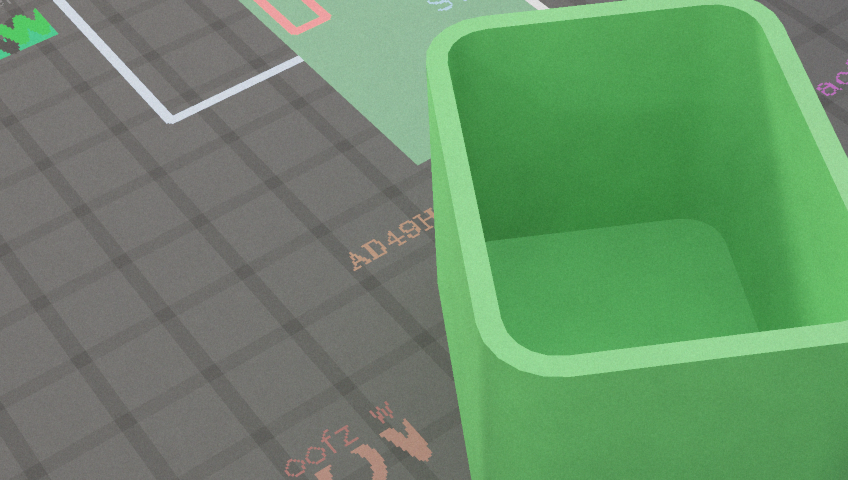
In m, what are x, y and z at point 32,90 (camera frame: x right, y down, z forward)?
(-0.128, -0.049, 0.454)

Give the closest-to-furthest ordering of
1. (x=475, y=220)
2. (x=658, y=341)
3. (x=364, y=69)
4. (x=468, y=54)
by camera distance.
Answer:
(x=475, y=220) < (x=468, y=54) < (x=658, y=341) < (x=364, y=69)

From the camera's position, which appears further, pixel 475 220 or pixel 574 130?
pixel 574 130

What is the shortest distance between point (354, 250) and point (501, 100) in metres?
0.070

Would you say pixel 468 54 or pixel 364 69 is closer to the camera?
pixel 468 54

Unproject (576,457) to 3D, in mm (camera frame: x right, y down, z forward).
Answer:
(31, 45, 286)

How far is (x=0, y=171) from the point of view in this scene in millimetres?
428

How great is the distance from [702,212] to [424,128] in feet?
0.302

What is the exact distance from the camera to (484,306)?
0.914ft

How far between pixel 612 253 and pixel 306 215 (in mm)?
90

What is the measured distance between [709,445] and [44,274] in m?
0.203

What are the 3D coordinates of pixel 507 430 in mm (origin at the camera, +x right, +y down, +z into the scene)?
(17, 39, 285)

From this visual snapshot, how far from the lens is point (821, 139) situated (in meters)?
0.308

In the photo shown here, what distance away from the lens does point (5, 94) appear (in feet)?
1.486

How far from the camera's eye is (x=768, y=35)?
13.11 inches

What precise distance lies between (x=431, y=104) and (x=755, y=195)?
91 mm

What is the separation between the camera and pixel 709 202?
15.34 inches

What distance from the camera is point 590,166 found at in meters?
0.378

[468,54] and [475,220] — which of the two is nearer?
[475,220]

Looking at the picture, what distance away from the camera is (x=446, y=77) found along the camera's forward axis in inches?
12.89

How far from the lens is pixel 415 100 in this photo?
1.451 feet

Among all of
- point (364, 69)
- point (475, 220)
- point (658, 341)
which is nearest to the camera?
point (475, 220)

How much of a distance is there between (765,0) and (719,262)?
12.6 cm
